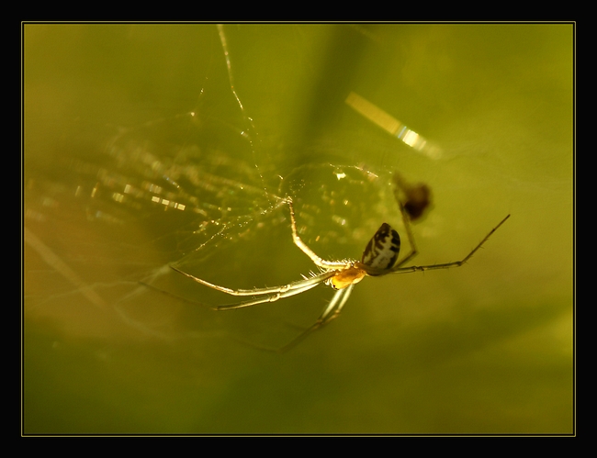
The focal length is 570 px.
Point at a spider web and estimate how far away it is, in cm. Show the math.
Position in the image: (196, 206)
Edges: (30, 253), (377, 157)
Size in the image = √((377 - 30)² + (253 - 157)²) = 360 px
Actual size ≈ 2.3 cm
Distance from the camera = focal length · actual size / size in the image = 570 · 2.3 / 360 = 3.6 cm
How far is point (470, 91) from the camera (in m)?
0.036
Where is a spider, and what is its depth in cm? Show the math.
Position in the image: (341, 269)
Edges: (217, 307), (509, 217)
Size in the image = √((509 - 217)² + (307 - 217)²) = 306 px
Actual size ≈ 2.2 cm
Distance from the camera = focal length · actual size / size in the image = 570 · 2.2 / 306 = 4.1 cm
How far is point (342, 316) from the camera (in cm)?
4.3
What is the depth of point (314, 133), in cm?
3.5
